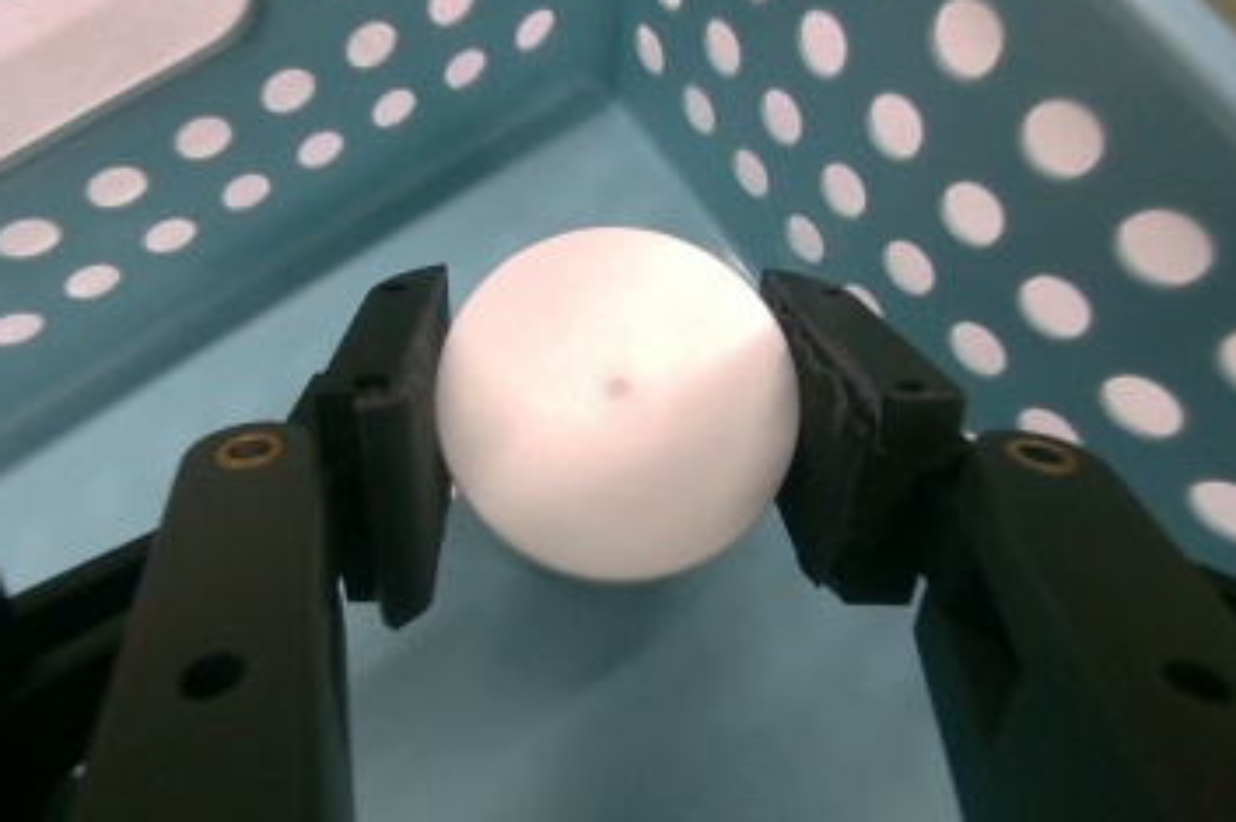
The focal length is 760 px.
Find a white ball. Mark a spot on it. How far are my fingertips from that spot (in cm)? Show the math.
Where the fingertips would meet: pixel (587, 369), depth ≈ 10.8 cm
White ball: pixel (618, 404), depth ≈ 7.6 cm
Ahead = object depth − fingertip depth = 7.6 − 10.8 = -3.2 cm
Right of the fingertips ≈ 0.2 cm
Down from the fingertips ≈ 0.5 cm
Total distance = √(ahead² + right² + down²) = √((-3.2)² + 0.2² + 0.5²) = 3.2 cm
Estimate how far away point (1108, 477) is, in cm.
7.1
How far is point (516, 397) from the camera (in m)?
0.077
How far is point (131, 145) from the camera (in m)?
0.113
